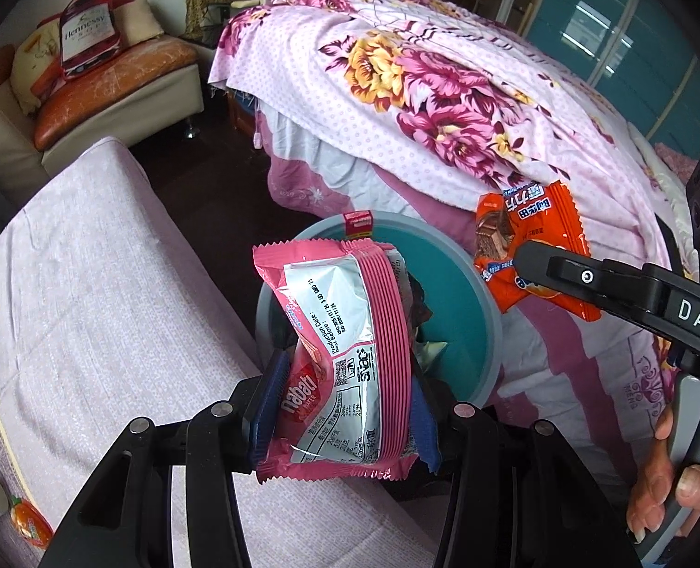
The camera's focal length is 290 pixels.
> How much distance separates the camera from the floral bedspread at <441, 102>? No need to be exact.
It's roughly 252 mm from the lens.
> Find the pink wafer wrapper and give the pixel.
<344, 356>
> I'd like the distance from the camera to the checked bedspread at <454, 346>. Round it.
The camera can't see the checked bedspread from here.
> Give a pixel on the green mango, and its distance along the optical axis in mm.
I can't see the green mango here.
